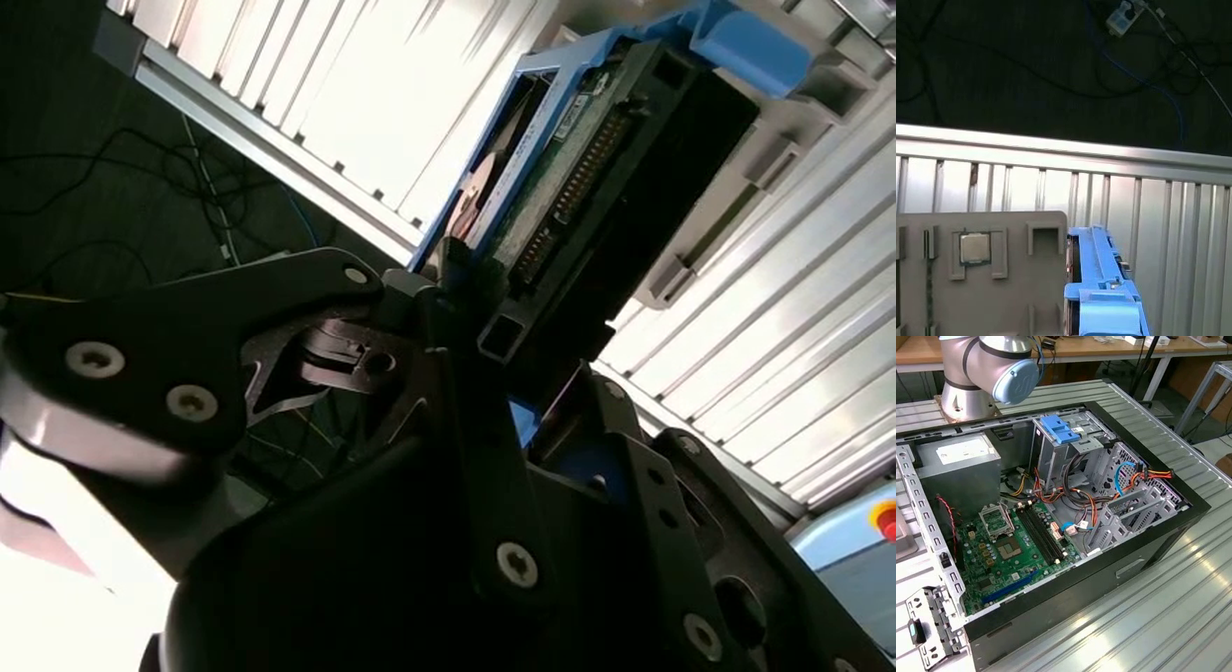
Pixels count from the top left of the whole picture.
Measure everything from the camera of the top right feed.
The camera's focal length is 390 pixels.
Operator: Can I get the width of the small chip at pixel (972,248)? Roughly is fine. Answer in a sentence.
Robot: Edge to edge, the small chip at pixel (972,248) spans 0.03 metres.
Operator: Give me the depth of the small chip at pixel (972,248). Roughly is fine. Answer in a sentence.
Robot: In this image, the depth of the small chip at pixel (972,248) is roughly 0.44 metres.
